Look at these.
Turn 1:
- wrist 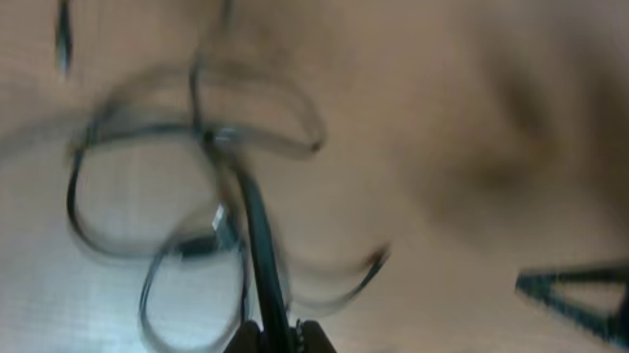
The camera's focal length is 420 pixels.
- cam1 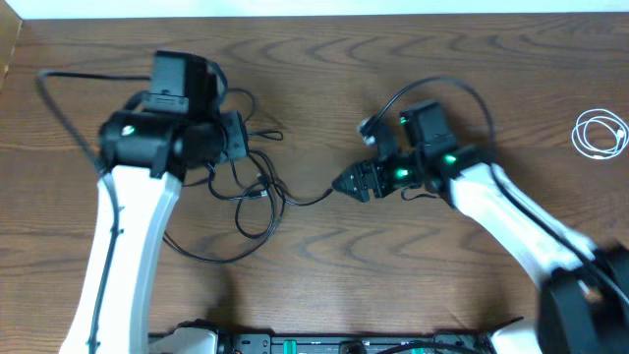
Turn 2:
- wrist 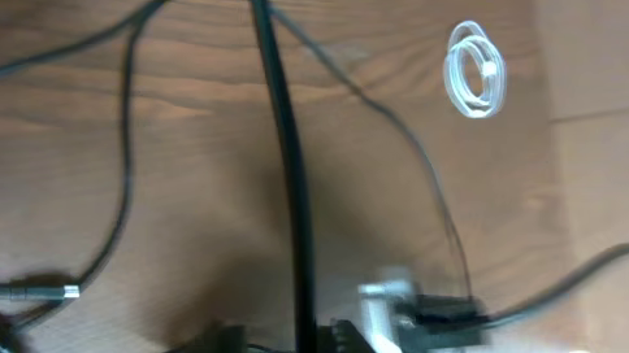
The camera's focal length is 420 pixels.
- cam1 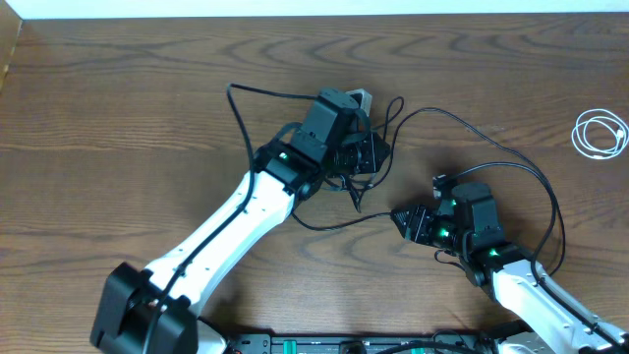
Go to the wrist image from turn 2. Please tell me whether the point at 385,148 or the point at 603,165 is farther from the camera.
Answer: point at 603,165
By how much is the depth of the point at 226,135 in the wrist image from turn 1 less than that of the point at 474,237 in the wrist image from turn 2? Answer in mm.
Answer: 182
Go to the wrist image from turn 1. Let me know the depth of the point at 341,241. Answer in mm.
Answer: 379
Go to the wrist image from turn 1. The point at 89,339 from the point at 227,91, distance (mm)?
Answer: 229
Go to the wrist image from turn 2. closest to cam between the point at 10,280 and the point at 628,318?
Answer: point at 10,280
